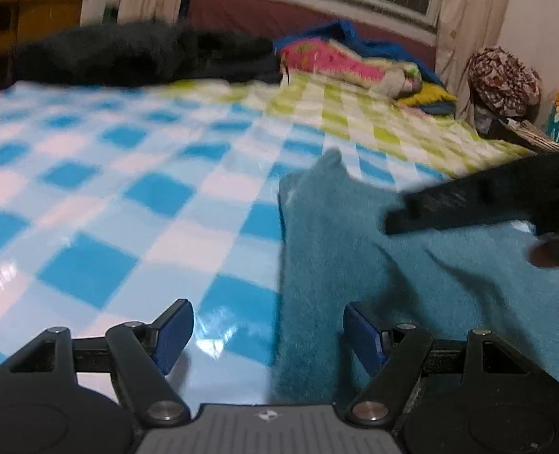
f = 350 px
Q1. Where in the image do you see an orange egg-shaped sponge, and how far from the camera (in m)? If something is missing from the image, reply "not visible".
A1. not visible

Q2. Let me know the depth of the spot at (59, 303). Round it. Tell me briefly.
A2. Close to 0.17 meters.

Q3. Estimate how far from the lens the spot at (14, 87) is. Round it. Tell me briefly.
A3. Depth: 0.53 meters.

